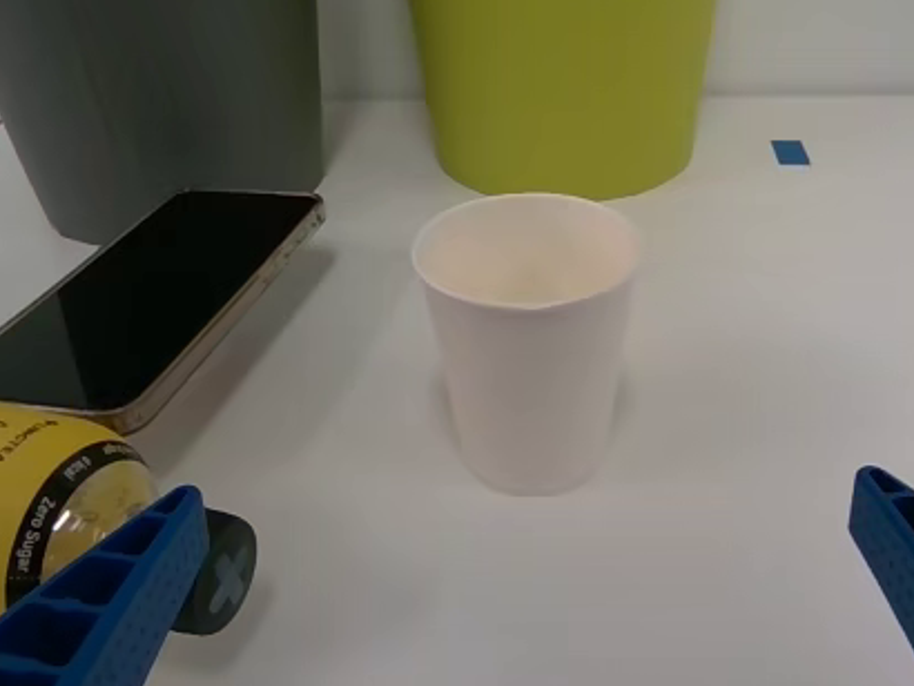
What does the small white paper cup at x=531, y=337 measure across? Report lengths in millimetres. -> 57
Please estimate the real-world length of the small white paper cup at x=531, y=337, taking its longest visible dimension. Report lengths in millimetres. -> 102
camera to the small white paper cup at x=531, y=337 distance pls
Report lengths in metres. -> 0.249
